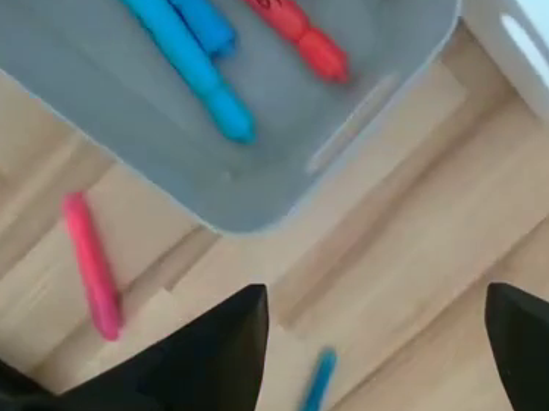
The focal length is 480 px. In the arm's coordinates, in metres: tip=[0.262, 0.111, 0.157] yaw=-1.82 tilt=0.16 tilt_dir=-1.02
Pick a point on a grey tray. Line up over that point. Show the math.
Grey tray: at (232, 178)
Going straight down, the gripper lands at: (324, 189)
Offset right in the picture ≈ -0.052 m
Offset up in the picture ≈ 0.009 m
Picture right, in the arm's axes = (cos(yaw), sin(yaw)) = (cos(-1.82), sin(-1.82)) = (-0.247, -0.969)
Picture up, in the arm's axes = (-sin(yaw), cos(yaw)) = (0.969, -0.247)
Move = offset right × picture right + offset up × picture up = -0.052 × (-0.247, -0.969) + 0.009 × (0.969, -0.247) = (0.022, 0.048) m
New position = tip + move = (0.262, 0.111) + (0.022, 0.048) = (0.284, 0.159) m
Length of the move = √(0.022² + 0.048²) = 0.053 m
Lined up before the move (within 0.02 m)? 0.053 ≥ 0.02, so no
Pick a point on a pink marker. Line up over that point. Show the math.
Pink marker: at (93, 264)
Going straight down, the gripper lands at: (324, 189)
Offset right in the picture ≈ -0.133 m
Offset up in the picture ≈ -0.039 m
Picture right, in the arm's axes = (cos(yaw), sin(yaw)) = (cos(-1.82), sin(-1.82)) = (-0.247, -0.969)
Picture up, in the arm's axes = (-sin(yaw), cos(yaw)) = (0.969, -0.247)
Move = offset right × picture right + offset up × picture up = -0.133 × (-0.247, -0.969) + (-0.039) × (0.969, -0.247) = (-0.005, 0.139) m
New position = tip + move = (0.262, 0.111) + (-0.005, 0.139) = (0.257, 0.250) m
Length of the move = √((-0.005)² + 0.139²) = 0.139 m
Lined up before the move (within 0.02 m)? 0.139 ≥ 0.02, so no
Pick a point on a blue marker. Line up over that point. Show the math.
Blue marker: at (310, 407)
Going straight down, the gripper lands at: (324, 189)
Offset right in the picture ≈ -0.012 m
Offset up in the picture ≈ -0.148 m
Picture right, in the arm's axes = (cos(yaw), sin(yaw)) = (cos(-1.82), sin(-1.82)) = (-0.247, -0.969)
Picture up, in the arm's axes = (-sin(yaw), cos(yaw)) = (0.969, -0.247)
Move = offset right × picture right + offset up × picture up = -0.012 × (-0.247, -0.969) + (-0.148) × (0.969, -0.247) = (-0.140, 0.048) m
New position = tip + move = (0.262, 0.111) + (-0.140, 0.048) = (0.122, 0.159) m
Length of the move = √((-0.140)² + 0.048²) = 0.148 m
Lined up before the move (within 0.02 m)? 0.148 ≥ 0.02, so no
